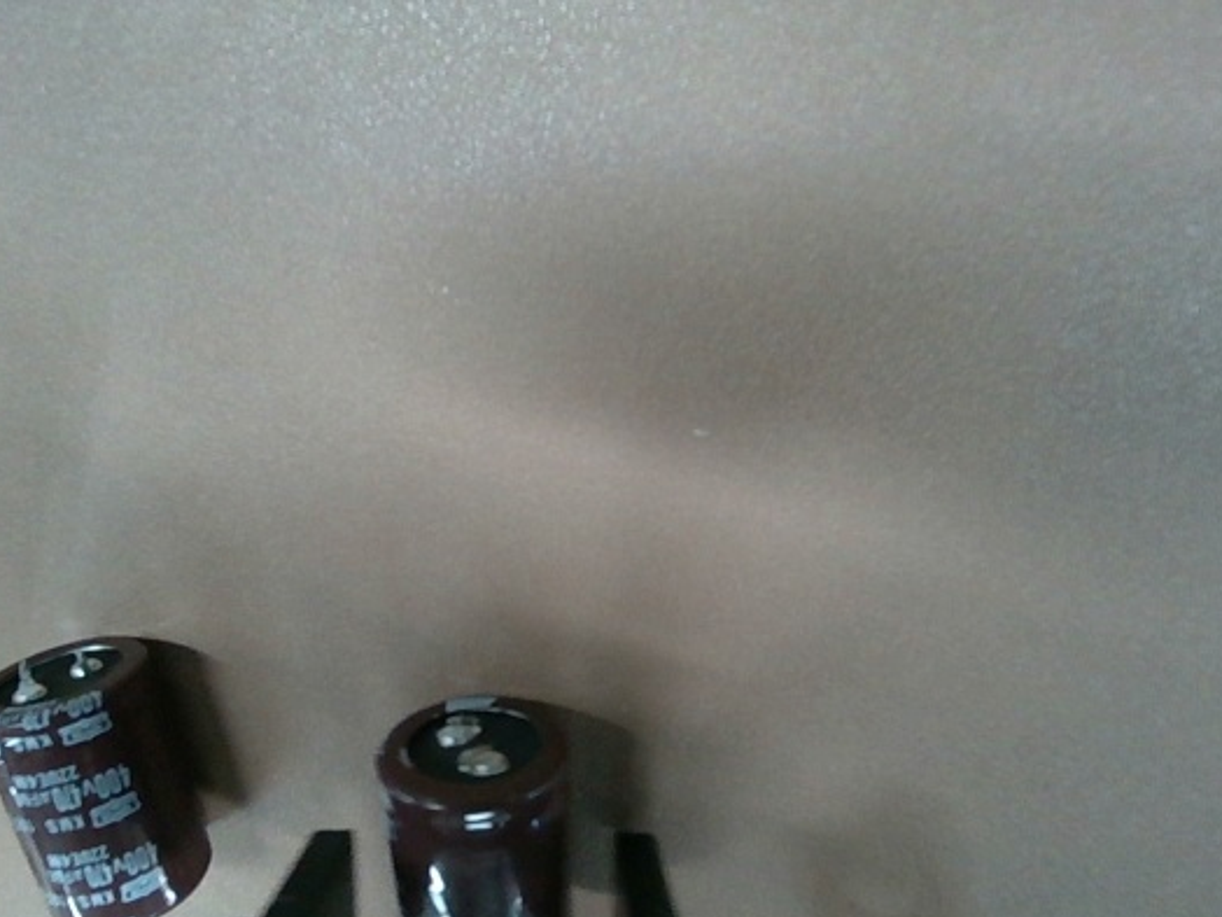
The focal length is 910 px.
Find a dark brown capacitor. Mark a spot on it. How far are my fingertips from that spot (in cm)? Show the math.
Where the fingertips would meet: at (480, 911), depth ≈ 16.4 cm
Dark brown capacitor: at (476, 901), depth ≈ 13.2 cm
Forward = object depth − fingertip depth = 13.2 − 16.4 = -3.2 cm
Right of the fingertips ≈ 0.2 cm
Down from the fingertips ≈ -1.4 cm
Distance = √(forward² + right² + down²) = √((-3.2)² + 0.2² + (-1.4)²) = 3.5 cm
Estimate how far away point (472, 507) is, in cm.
14.1
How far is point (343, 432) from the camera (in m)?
0.141
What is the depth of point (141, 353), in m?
0.143
